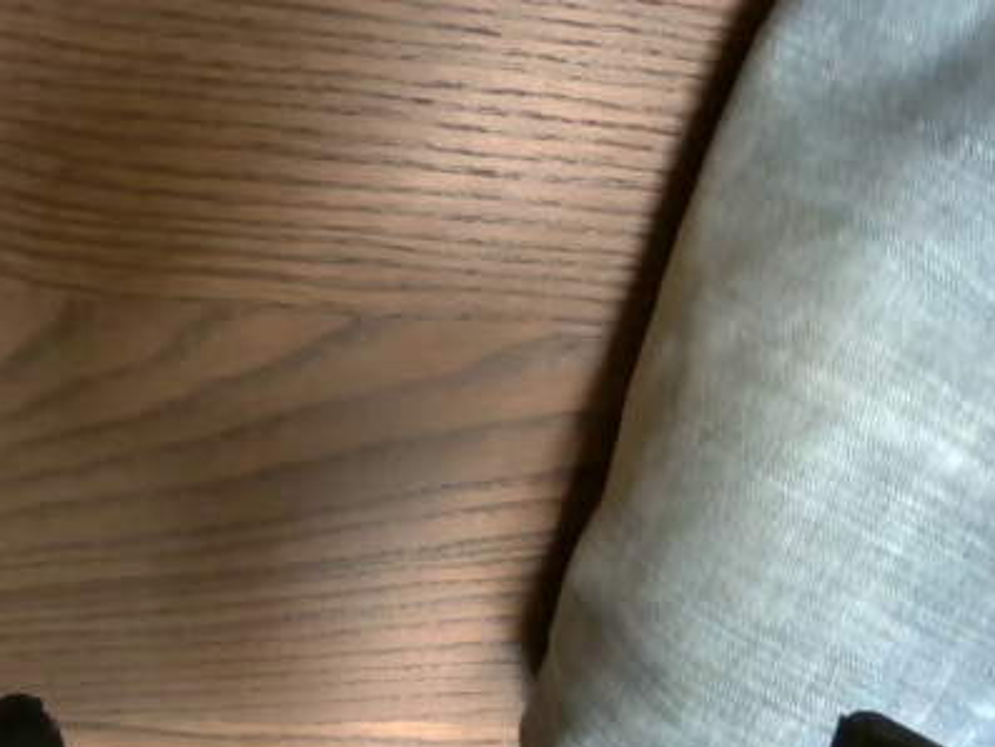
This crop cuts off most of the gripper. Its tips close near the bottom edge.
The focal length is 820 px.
- lateral move to align with the denim at (911, 535) (centimetres): 11.2 right
- fingertips to the denim at (911, 535) along approach axis (centimetres): 9.4
